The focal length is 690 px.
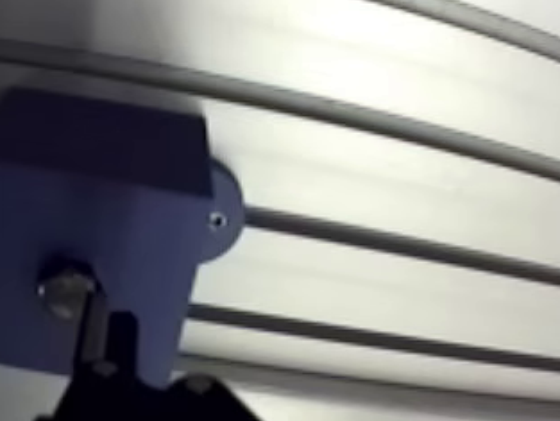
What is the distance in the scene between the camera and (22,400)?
30.0 centimetres

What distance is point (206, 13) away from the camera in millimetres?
239

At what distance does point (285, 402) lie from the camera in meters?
0.313

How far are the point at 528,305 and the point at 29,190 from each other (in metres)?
0.241

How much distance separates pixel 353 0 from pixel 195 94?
2.70 inches

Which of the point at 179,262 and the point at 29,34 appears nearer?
the point at 179,262

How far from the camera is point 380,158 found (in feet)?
0.896

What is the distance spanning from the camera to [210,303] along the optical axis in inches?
11.55

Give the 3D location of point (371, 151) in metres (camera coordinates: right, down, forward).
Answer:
(0.037, -0.023, 0.272)

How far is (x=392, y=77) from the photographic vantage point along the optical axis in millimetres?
259

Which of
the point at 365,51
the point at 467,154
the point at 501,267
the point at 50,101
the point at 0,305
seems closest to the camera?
the point at 0,305

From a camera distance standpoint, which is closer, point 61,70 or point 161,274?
point 161,274

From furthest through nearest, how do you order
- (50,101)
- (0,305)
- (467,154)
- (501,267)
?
(501,267) → (467,154) → (50,101) → (0,305)

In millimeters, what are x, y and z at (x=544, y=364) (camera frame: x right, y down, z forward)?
(145, 79, 343)

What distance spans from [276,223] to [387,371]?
99 millimetres

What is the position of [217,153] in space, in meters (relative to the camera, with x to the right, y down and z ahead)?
(-0.024, -0.022, 0.264)

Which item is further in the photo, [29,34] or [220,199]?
[220,199]

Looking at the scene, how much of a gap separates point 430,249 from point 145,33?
0.506 feet

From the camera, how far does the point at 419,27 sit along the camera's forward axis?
9.87 inches

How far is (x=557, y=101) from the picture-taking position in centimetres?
27.2

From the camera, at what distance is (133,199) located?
0.620 ft

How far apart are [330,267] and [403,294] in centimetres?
3.9

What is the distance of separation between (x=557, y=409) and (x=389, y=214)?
0.169 m
